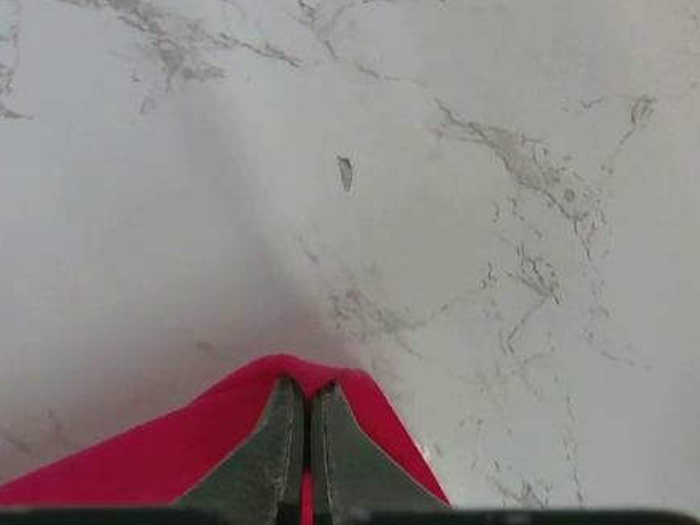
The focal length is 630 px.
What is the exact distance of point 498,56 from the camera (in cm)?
23.9

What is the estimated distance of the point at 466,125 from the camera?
0.234 metres

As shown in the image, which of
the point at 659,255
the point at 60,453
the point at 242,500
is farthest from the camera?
the point at 659,255

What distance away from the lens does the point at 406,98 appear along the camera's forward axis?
9.23 inches

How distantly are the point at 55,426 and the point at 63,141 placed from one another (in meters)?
0.102

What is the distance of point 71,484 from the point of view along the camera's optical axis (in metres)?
0.184

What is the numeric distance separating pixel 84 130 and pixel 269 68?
71 mm

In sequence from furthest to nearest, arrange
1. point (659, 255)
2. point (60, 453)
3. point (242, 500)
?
point (659, 255)
point (60, 453)
point (242, 500)

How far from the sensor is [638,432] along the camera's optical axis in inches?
8.73

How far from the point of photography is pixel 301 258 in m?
0.224

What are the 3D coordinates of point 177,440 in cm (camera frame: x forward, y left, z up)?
(18.7, 5.3, -5.5)

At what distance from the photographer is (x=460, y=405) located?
0.219 m

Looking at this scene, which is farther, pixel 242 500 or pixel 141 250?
pixel 141 250

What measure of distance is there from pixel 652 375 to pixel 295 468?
0.178 metres

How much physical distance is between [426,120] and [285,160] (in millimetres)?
53

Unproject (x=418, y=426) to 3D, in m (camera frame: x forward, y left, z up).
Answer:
(0.217, -0.024, -0.058)

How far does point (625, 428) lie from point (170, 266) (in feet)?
0.562

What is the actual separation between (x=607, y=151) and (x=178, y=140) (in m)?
0.157

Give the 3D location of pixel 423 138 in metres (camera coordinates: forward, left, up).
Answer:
(0.233, -0.027, 0.045)

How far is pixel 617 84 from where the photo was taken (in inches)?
9.46

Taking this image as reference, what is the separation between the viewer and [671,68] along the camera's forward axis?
0.795 feet

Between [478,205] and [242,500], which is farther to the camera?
[478,205]

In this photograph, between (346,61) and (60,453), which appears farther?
(346,61)
